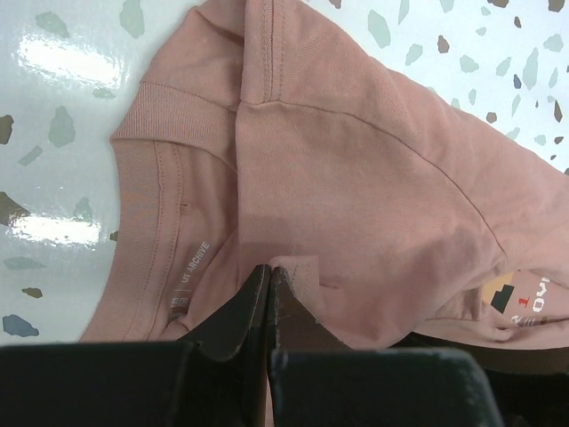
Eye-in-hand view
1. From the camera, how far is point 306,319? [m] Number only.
0.09
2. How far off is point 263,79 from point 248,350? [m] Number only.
0.12
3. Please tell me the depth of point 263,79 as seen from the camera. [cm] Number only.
15
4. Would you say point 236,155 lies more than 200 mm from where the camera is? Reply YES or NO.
NO
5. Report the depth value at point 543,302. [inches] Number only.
12
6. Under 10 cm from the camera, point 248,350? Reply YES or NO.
YES
